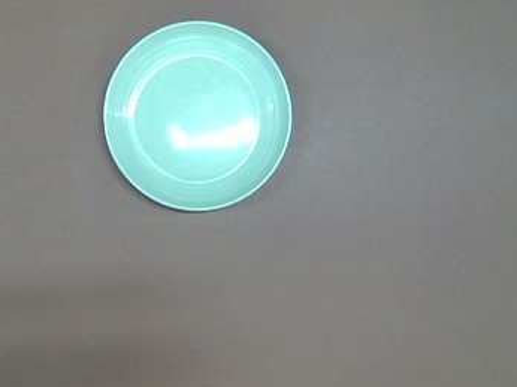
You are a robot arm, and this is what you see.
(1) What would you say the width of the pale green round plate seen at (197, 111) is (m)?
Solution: 0.196 meters
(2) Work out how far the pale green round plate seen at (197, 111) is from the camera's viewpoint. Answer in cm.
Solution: 62.6 centimeters
